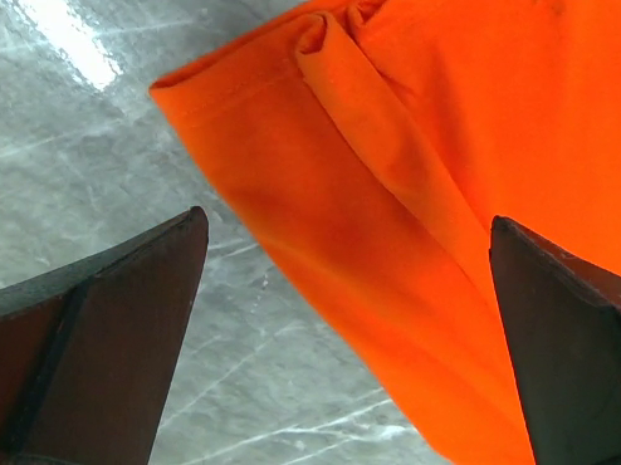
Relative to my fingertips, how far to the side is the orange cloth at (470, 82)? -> 51 millimeters to the right.
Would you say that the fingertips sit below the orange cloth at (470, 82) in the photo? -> Yes.
